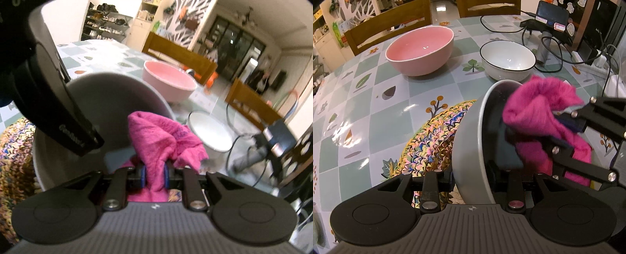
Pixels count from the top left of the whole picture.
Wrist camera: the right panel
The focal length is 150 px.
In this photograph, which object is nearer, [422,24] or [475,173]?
[475,173]

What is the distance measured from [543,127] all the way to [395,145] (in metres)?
0.231

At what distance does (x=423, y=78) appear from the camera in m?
0.308

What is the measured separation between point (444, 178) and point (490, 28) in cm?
51.4

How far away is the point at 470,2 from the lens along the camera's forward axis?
49.2cm

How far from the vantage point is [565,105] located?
131 mm

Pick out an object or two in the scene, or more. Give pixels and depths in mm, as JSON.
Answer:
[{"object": "braided mat", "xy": [430, 145], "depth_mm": 220}, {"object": "table", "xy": [371, 121], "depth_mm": 256}]

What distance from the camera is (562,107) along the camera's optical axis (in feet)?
0.441

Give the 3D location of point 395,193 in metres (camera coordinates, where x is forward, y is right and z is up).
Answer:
(0.066, -0.043, -0.036)

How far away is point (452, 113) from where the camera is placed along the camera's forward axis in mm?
249

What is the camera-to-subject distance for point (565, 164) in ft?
0.355

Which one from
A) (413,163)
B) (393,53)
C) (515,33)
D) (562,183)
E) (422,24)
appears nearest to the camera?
(562,183)

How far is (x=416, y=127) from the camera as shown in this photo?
0.809ft

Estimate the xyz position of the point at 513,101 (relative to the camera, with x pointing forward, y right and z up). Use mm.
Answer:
(131, 36, 24)

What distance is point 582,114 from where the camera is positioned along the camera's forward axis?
11.7cm

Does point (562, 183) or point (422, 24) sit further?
point (422, 24)

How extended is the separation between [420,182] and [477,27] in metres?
0.524

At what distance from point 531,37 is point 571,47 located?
144 millimetres
